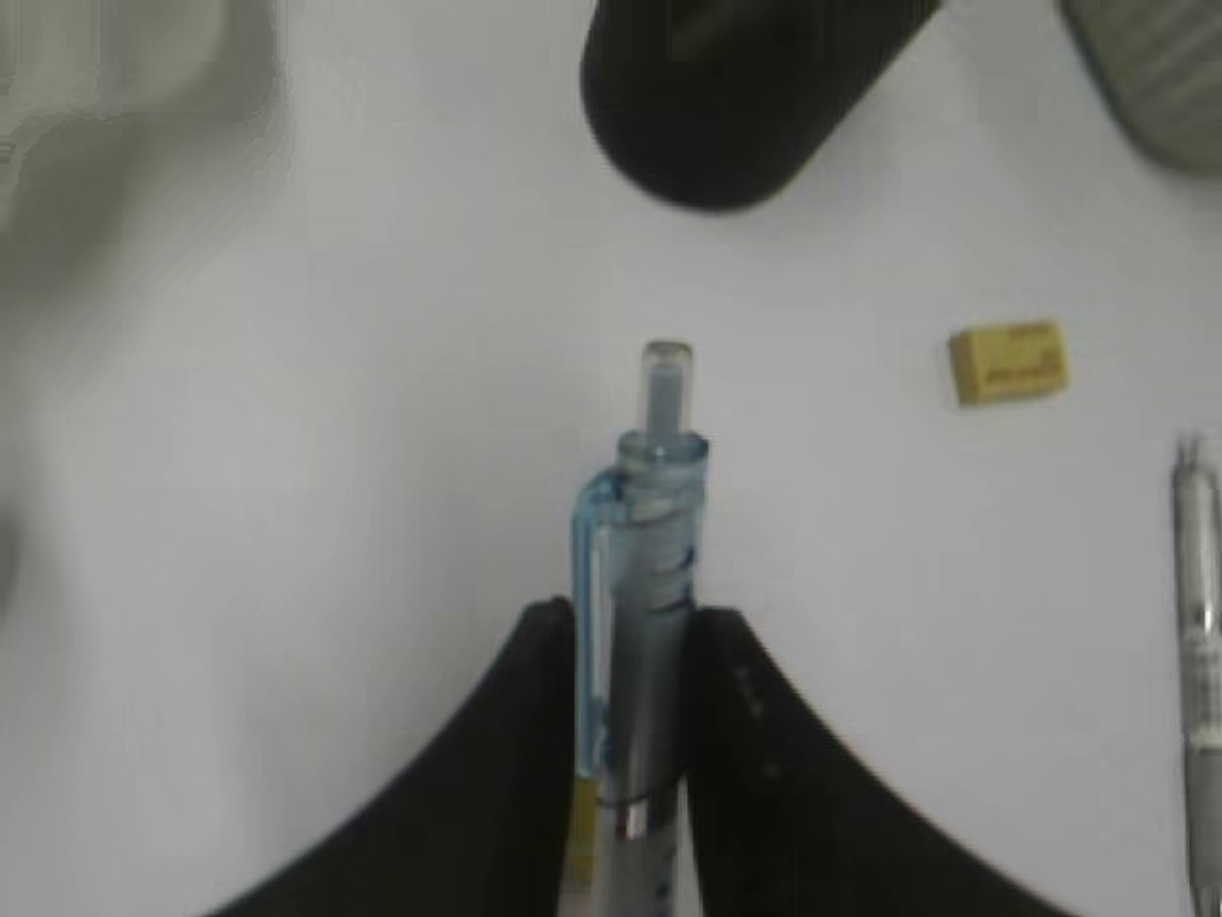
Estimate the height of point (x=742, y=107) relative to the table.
56 mm
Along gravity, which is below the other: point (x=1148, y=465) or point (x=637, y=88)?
Point (x=1148, y=465)
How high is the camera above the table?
254 mm
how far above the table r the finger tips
133 mm
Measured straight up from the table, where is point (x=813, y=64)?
75 mm
